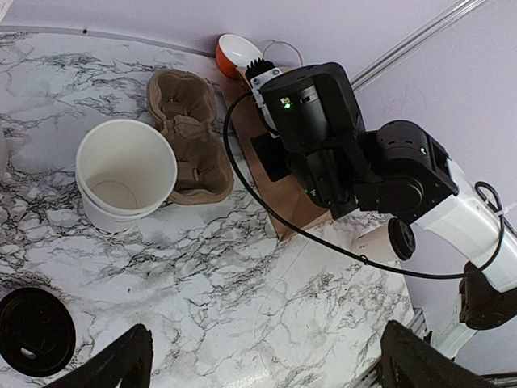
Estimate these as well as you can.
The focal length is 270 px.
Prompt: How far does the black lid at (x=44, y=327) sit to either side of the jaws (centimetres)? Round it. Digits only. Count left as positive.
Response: 23

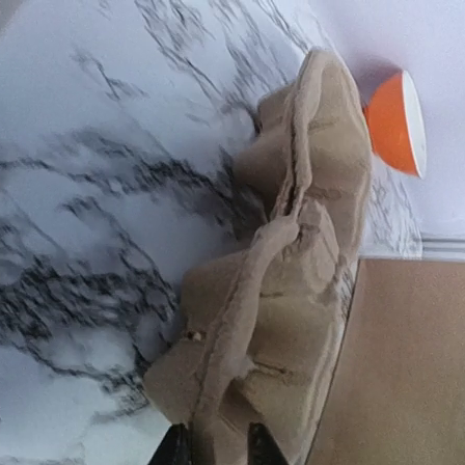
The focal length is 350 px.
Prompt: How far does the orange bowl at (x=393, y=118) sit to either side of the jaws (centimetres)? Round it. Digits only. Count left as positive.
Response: -17

